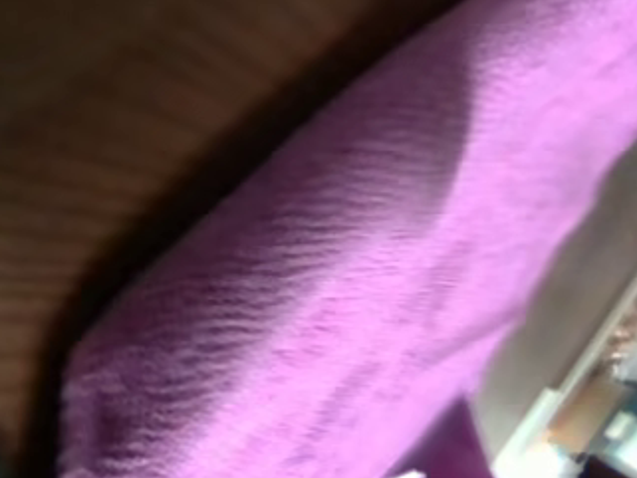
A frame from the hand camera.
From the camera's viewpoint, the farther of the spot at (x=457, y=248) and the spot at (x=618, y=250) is the spot at (x=618, y=250).
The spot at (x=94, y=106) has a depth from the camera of 7.6 centimeters.
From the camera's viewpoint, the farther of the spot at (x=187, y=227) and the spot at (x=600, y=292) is the spot at (x=600, y=292).
